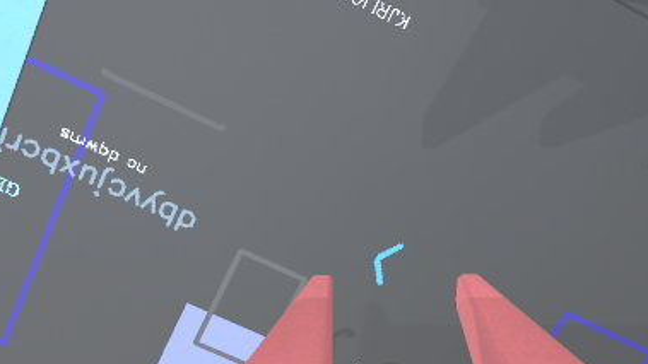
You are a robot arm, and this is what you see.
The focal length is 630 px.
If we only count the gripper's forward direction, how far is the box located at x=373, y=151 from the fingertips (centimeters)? 3.6 cm
